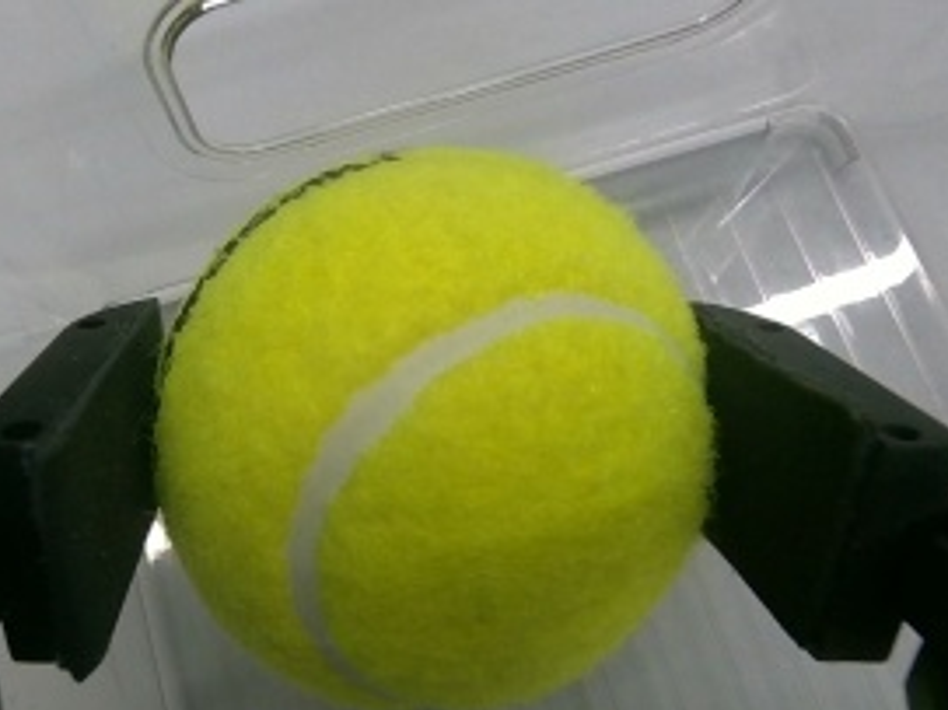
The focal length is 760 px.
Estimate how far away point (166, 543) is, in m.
0.129
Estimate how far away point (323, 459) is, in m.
0.076
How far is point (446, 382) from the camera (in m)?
0.074
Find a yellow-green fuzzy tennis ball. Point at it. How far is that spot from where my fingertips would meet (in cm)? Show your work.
Where the fingertips would meet: at (404, 387), depth ≈ 10.8 cm
Yellow-green fuzzy tennis ball: at (435, 428), depth ≈ 7.4 cm
Ahead = object depth − fingertip depth = 7.4 − 10.8 = -3.4 cm
Right of the fingertips ≈ 0.2 cm
Down from the fingertips ≈ 0.5 cm
Distance = √(ahead² + right² + down²) = √((-3.4)² + 0.2² + 0.5²) = 3.4 cm
